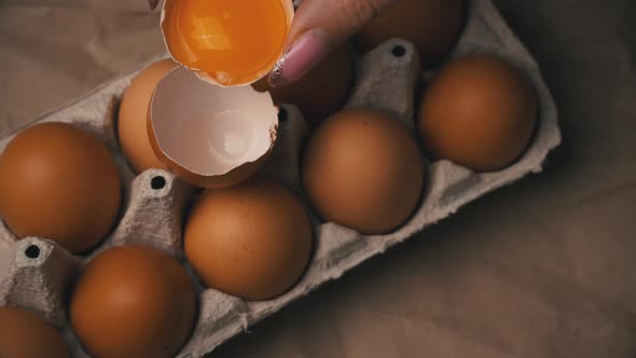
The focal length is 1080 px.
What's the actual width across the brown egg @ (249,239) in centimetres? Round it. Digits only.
4
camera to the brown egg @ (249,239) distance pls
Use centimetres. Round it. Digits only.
35
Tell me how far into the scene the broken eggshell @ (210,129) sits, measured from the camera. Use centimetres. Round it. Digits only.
37
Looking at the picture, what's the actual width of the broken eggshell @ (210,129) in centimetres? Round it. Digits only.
4
